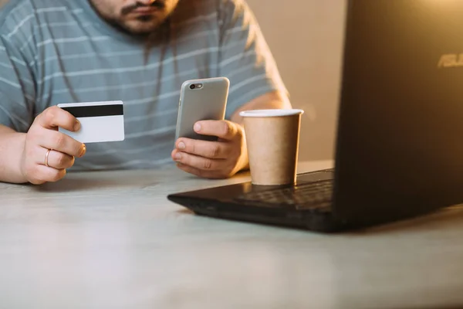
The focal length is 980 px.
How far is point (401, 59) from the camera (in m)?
0.904
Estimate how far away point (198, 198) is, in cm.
101.3
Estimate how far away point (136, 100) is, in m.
1.713
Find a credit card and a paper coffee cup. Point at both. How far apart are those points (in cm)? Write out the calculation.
Credit card: at (96, 121), depth ≈ 122.8 cm
Paper coffee cup: at (272, 144), depth ≈ 112.4 cm
Offset in the image plane ≈ 21.8 cm
Depth offset = 122.8 - 112.4 = 10.4 cm
Distance = √(offset in the image plane² + depth offset²) = √(21.8² + 10.4²) = 24.2 cm
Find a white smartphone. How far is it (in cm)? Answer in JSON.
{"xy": [201, 105], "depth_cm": 130.5}
